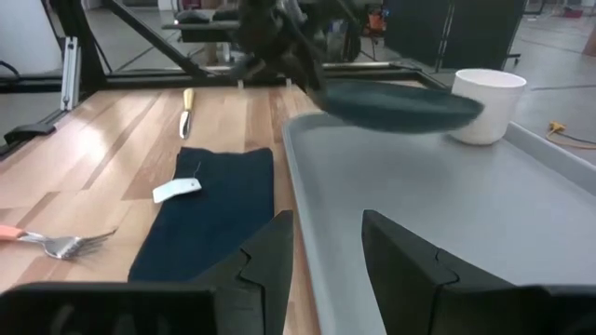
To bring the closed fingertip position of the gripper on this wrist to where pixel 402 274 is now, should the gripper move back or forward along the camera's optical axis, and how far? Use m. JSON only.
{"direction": "back", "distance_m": 0.035}

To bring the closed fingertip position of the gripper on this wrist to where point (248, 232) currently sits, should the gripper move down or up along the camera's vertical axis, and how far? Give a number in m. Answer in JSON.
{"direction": "down", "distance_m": 0.041}

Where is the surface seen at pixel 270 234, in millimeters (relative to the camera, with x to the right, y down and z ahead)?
(-8, 18, 82)

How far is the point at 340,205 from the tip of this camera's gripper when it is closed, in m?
0.219

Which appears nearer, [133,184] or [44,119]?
[133,184]

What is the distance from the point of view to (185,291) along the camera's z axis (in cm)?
3.5

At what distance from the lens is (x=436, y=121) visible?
30.5cm

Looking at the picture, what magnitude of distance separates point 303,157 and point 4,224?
1.070 ft

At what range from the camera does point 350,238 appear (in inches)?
11.13

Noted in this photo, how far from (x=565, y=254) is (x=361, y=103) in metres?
0.237

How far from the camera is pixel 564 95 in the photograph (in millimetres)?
3576

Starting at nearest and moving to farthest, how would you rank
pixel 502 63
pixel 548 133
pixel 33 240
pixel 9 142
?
pixel 33 240, pixel 9 142, pixel 548 133, pixel 502 63

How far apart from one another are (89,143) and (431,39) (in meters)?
4.649

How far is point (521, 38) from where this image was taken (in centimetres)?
511.6

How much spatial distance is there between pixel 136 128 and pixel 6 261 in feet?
0.898

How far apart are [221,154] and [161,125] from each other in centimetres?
17.9

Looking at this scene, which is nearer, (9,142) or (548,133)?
(9,142)

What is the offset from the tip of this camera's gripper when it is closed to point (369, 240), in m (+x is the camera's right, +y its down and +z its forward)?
(0.012, 0.004, -0.013)

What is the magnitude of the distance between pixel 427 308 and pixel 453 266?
0.035 feet

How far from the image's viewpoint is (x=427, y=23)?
4.148 m

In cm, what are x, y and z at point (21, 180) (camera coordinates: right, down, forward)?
(-33.5, 1.4, 36.1)

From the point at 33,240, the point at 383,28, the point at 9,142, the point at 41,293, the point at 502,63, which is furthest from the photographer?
the point at 383,28

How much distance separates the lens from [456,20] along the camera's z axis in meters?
3.864

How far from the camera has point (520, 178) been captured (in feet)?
1.222

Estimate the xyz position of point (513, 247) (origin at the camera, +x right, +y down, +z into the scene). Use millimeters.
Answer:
(196, 72, 276)

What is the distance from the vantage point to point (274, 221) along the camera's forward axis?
0.095m

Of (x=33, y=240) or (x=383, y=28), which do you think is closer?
(x=33, y=240)
